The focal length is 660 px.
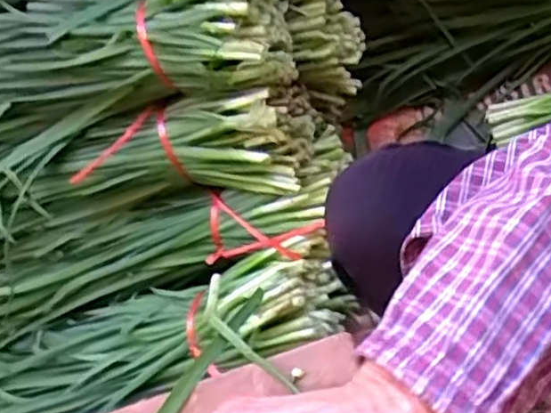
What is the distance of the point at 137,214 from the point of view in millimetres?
696

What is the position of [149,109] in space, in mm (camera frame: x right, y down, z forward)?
(-106, -88, 654)

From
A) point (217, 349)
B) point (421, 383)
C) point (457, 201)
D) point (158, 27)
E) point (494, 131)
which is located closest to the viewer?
point (421, 383)

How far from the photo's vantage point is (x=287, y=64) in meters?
0.584

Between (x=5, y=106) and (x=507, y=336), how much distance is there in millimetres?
549

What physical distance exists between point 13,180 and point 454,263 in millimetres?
516

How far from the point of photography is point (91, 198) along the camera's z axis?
696 mm

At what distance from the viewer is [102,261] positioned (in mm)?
691

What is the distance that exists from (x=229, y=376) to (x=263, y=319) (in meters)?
0.186

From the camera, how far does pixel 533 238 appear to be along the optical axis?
25.9 centimetres

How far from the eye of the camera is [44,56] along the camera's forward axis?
2.110ft

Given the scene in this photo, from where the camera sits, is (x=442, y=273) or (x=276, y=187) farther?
(x=276, y=187)

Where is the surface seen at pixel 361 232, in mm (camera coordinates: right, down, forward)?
(49, 15, 372)

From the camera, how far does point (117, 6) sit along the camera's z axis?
2.050 ft

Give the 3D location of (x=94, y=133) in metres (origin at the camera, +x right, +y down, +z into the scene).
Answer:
(-0.155, -0.066, 0.672)

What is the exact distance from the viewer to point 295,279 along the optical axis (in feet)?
1.851

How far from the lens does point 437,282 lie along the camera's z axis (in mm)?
274

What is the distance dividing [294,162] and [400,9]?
0.957 ft

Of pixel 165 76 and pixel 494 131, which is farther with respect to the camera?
pixel 494 131

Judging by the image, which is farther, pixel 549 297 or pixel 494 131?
pixel 494 131

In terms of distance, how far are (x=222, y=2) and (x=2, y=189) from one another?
0.297m

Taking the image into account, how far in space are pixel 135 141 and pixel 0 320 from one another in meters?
0.227

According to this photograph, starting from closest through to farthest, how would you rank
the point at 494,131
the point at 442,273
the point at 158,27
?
the point at 442,273 < the point at 158,27 < the point at 494,131
